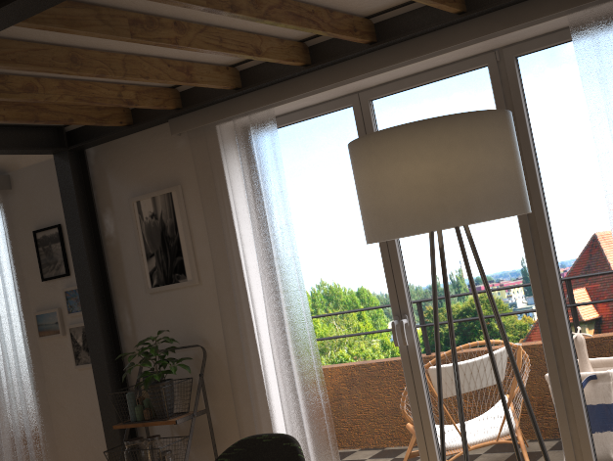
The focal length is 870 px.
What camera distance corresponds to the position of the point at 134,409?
495 cm

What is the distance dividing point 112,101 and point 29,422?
2548mm

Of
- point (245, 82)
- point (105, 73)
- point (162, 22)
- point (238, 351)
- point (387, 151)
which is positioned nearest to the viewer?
point (387, 151)

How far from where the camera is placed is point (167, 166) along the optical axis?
200 inches

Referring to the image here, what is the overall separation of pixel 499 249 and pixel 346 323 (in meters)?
1.00

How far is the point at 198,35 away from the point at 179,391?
2.33 meters

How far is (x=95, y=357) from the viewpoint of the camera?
17.4ft

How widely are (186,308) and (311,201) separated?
39.0 inches

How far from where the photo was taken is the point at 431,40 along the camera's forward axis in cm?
395

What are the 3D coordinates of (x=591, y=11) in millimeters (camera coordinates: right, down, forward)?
(1201, -923, 3558)

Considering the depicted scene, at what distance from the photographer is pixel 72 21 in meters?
3.13

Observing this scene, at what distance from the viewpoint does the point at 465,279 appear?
430 cm

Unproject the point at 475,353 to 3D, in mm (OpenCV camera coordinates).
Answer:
(849, 619, 4303)

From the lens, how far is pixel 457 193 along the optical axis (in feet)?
7.00

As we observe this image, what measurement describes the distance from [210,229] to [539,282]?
185 centimetres

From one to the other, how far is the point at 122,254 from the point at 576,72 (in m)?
2.90

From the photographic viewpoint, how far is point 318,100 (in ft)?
15.2

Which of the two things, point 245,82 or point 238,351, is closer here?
point 245,82

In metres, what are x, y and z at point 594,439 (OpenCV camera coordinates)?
(1.35, 0.98, 3.98)

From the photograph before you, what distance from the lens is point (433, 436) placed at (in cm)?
447

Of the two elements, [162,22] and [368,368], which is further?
[368,368]

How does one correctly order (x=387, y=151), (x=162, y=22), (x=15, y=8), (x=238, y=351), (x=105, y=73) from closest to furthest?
(x=387, y=151) → (x=15, y=8) → (x=162, y=22) → (x=105, y=73) → (x=238, y=351)

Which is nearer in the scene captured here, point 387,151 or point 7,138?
point 387,151
